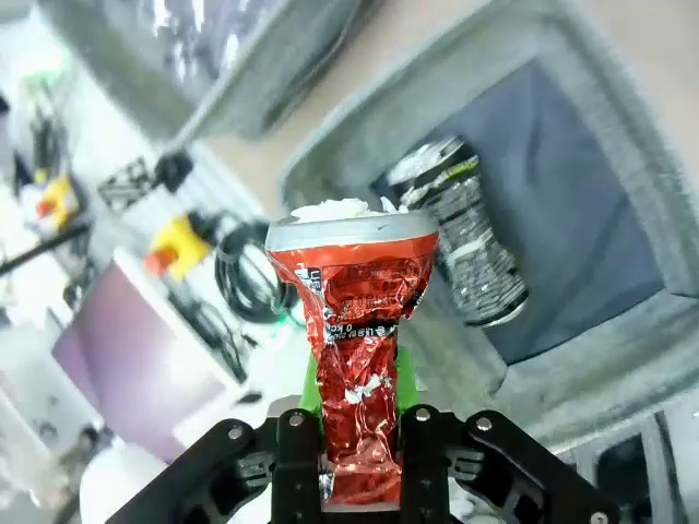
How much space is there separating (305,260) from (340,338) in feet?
0.076

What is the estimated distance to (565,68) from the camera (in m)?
0.210

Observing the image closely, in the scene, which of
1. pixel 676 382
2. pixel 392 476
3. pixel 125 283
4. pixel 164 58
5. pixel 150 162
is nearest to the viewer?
pixel 392 476

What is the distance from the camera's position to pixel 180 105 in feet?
0.926

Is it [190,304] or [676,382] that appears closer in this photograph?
[676,382]

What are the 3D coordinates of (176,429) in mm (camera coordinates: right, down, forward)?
(-358, 328, 716)

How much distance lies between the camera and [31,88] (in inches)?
20.48

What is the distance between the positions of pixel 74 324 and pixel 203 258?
0.398 meters

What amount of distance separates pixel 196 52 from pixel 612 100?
0.342m

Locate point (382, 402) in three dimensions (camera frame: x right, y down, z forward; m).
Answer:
(0.009, 0.036, 0.104)

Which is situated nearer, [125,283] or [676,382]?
[676,382]

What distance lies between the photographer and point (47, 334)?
2.544 feet

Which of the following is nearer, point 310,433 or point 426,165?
point 310,433

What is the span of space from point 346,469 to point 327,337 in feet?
0.124

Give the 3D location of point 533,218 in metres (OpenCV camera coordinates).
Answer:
(0.137, -0.038, 0.272)

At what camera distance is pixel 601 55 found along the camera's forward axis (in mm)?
157

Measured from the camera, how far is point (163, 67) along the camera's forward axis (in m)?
0.297

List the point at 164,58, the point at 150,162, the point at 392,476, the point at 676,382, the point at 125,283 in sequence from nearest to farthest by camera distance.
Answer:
the point at 392,476
the point at 676,382
the point at 164,58
the point at 150,162
the point at 125,283

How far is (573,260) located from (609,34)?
0.566 feet

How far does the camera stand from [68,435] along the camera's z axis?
2.514ft

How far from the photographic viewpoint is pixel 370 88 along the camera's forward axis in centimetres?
20.0

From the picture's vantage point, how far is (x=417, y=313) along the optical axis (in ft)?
1.056

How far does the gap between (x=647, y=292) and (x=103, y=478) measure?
50.6cm
